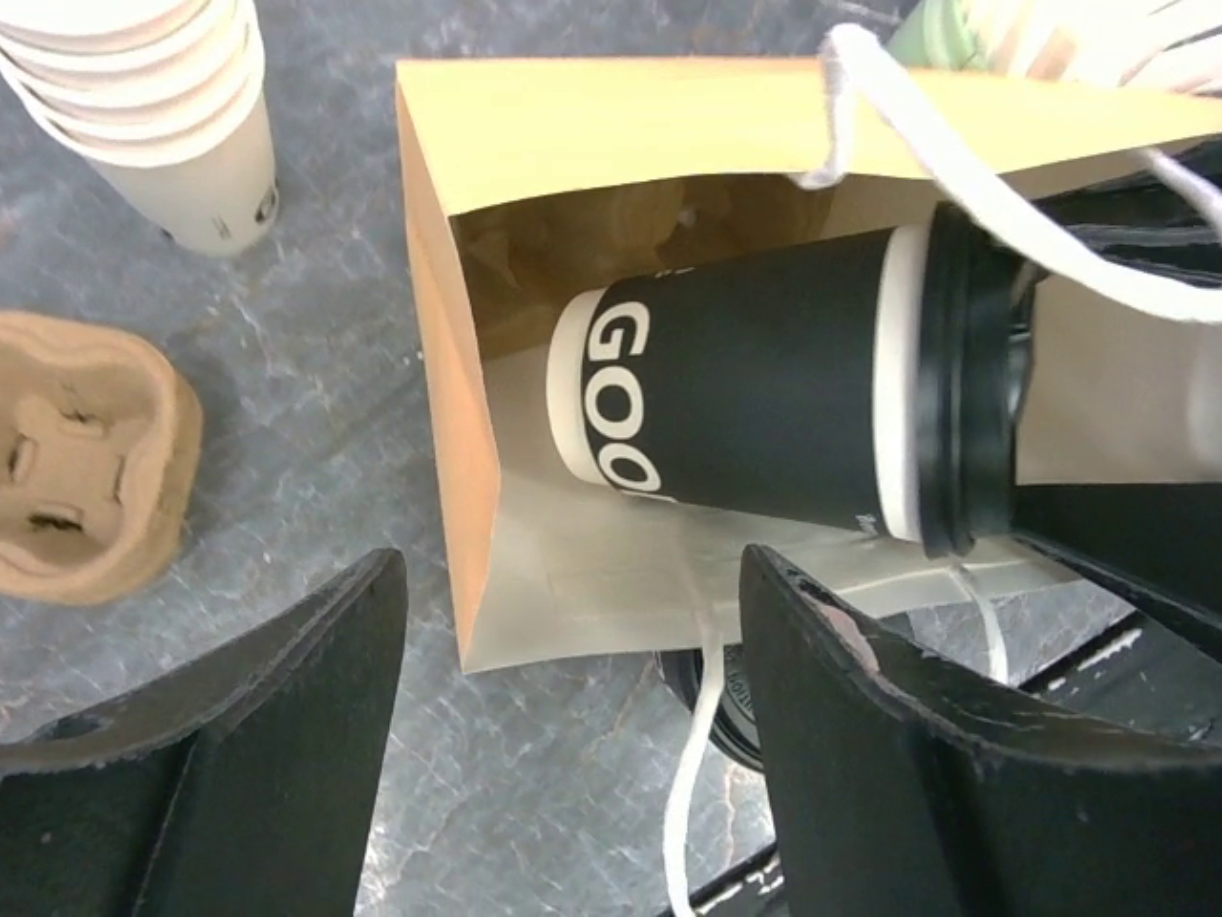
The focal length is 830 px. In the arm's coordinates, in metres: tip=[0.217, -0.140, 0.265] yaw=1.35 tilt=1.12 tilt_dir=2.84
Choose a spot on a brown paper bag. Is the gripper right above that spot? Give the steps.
Brown paper bag: pixel (587, 568)
Spot straight below the gripper: (527, 596)
Offset right in the image: about 0.018 m
Offset up in the image: about 0.008 m
Image right, in the arm's axes = (cos(yaw), sin(yaw)) = (cos(1.35), sin(1.35)) = (0.219, 0.976)
Image up, in the arm's axes = (-sin(yaw), cos(yaw)) = (-0.976, 0.219)
Move = offset right * image right + offset up * image up = 0.018 * (0.219, 0.976) + 0.008 * (-0.976, 0.219) = (-0.004, 0.019) m
Target = tip + move = (0.217, -0.140) + (-0.004, 0.019) = (0.213, -0.121) m
Length of the move = sqrt((-0.004)^2 + 0.019^2) = 0.019 m
Lined up (within 0.02 m)? 0.019 < 0.02, so yes
